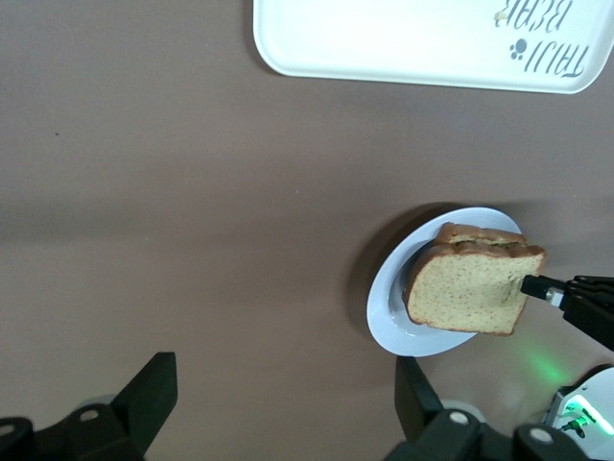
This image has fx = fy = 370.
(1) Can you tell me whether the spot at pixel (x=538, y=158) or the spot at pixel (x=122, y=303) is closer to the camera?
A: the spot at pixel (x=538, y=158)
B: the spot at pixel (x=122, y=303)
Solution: B
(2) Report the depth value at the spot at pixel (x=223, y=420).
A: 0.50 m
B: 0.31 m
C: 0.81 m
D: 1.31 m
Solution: A
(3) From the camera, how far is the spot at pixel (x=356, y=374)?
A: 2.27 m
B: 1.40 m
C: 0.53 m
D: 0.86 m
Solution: C
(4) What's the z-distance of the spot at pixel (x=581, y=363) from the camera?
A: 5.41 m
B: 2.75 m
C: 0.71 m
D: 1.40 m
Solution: C
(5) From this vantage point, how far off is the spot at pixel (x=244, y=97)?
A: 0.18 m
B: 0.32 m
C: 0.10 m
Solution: B
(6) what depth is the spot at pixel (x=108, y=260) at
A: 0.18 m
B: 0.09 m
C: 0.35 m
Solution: C
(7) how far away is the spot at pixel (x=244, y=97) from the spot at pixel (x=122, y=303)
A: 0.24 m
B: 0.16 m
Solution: A
